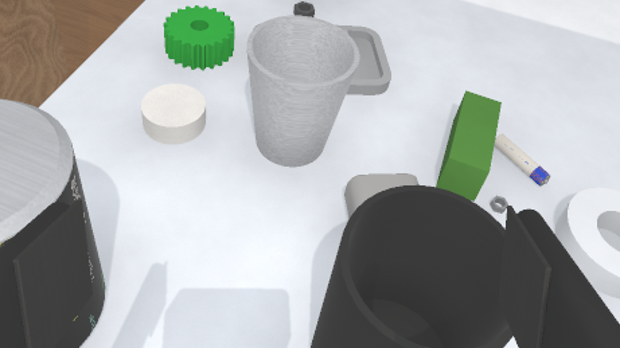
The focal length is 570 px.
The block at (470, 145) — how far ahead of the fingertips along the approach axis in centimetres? 23.6 cm along the approach axis.
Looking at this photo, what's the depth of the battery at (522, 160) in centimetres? Depth: 39.3 cm.
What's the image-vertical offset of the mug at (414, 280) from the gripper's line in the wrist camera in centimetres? Moving 10.0 cm down aligns it.
